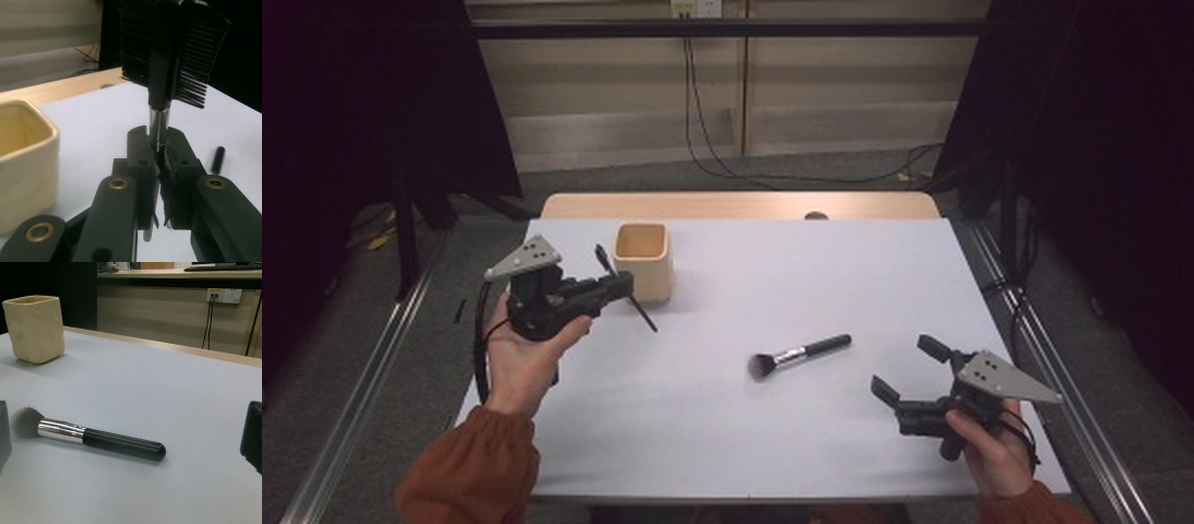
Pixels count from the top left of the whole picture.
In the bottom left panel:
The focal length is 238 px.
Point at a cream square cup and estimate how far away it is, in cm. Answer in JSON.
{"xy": [35, 327], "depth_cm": 40.2}
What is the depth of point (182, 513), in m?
0.175
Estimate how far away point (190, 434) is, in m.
0.251
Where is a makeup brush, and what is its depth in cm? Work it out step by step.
Position in the image: (91, 438)
Endpoints: (21, 419), (162, 458)
Apparent size = √((162 - 21)² + (458 - 419)²) = 146 px
Actual size ≈ 14.8 cm
Depth = focal length · actual size / apparent size = 238 · 14.8 / 146 = 24.1 cm
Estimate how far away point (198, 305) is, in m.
1.378
